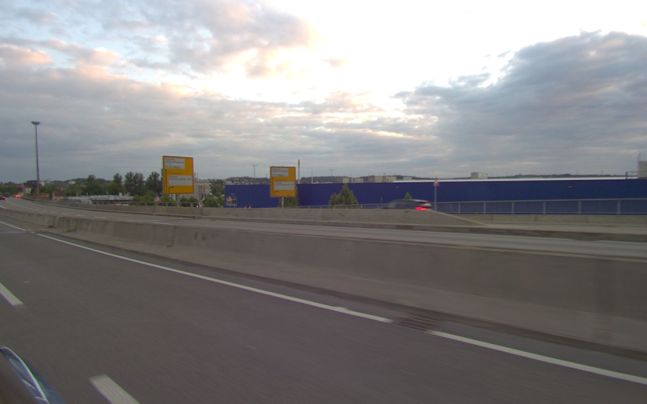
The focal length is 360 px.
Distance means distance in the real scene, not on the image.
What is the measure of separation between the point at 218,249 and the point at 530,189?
51.0 metres

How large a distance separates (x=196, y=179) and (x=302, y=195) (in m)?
40.3

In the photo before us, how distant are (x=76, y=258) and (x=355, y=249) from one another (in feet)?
27.3

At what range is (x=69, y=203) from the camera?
2233 inches

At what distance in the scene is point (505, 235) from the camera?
12.7 m

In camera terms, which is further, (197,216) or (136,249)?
(197,216)

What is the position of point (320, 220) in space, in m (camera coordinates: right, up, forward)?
(-0.15, -0.98, 19.11)

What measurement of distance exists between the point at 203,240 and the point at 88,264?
2874 millimetres

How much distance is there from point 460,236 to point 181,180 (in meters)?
28.2

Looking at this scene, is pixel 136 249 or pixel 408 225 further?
pixel 408 225

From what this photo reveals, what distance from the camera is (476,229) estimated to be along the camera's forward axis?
13.4 m

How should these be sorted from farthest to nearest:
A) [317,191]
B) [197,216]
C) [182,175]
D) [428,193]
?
[317,191] → [428,193] → [182,175] → [197,216]

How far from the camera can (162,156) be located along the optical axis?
107ft

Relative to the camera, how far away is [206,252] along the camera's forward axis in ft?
30.0

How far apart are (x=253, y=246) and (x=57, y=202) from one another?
74341 millimetres

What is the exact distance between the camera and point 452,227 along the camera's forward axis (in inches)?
560

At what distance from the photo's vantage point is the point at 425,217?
15349 mm

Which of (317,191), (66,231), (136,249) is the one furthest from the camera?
(317,191)

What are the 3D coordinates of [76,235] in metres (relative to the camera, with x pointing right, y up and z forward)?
(-10.93, -1.44, 15.50)

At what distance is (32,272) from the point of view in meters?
7.72

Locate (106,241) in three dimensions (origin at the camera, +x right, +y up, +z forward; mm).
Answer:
(-7890, -1414, 12782)

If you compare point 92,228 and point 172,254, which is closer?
point 172,254

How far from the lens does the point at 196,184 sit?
1362 inches
